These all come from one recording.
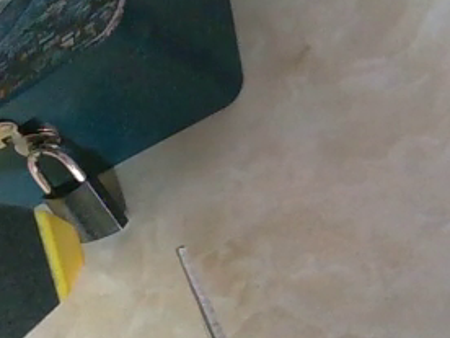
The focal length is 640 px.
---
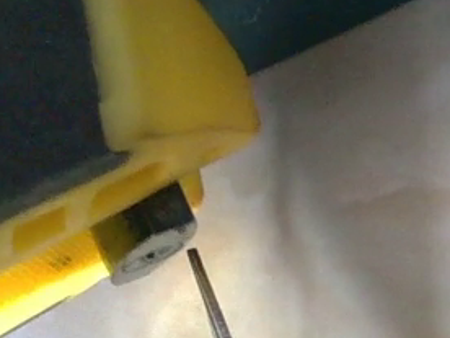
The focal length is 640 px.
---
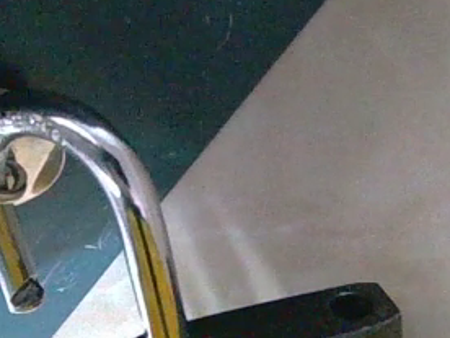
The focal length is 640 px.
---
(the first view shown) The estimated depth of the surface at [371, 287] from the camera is 219mm.
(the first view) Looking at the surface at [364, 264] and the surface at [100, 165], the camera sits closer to the surface at [364, 264].
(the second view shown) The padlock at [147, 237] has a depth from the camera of 96mm.
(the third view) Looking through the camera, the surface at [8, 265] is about 82mm away.
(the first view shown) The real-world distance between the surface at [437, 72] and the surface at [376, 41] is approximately 30mm.
